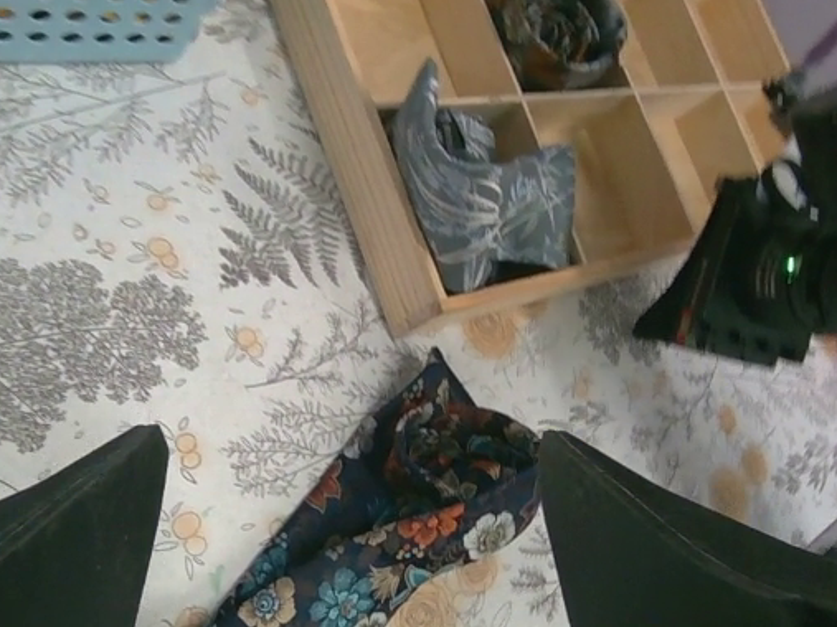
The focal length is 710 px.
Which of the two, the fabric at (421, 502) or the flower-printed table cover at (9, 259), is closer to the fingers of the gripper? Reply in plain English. Pretty sure it's the fabric.
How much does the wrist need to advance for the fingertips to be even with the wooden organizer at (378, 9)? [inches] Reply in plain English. 14.9 inches.
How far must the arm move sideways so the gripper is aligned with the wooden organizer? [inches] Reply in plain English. Estimate: 0.4 inches right.
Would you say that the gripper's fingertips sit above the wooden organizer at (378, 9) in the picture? No.
